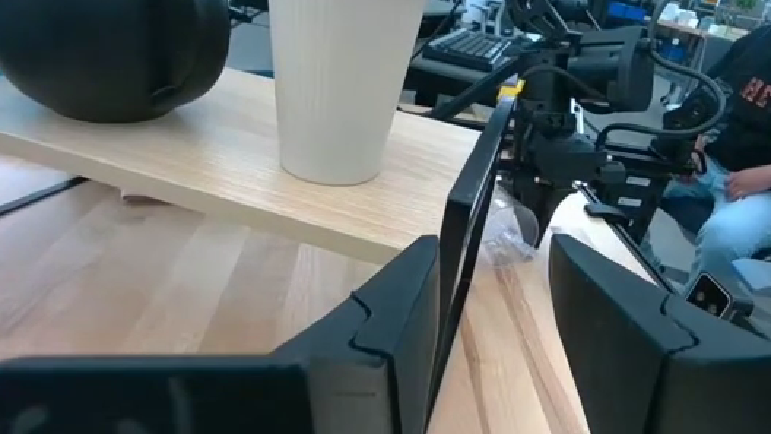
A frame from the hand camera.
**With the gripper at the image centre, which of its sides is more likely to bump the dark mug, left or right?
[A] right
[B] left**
[B] left

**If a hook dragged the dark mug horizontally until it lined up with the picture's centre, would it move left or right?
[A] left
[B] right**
[B] right

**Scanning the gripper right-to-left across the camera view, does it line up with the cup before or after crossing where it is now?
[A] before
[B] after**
[B] after

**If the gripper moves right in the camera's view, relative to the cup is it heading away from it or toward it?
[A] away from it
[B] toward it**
[A] away from it

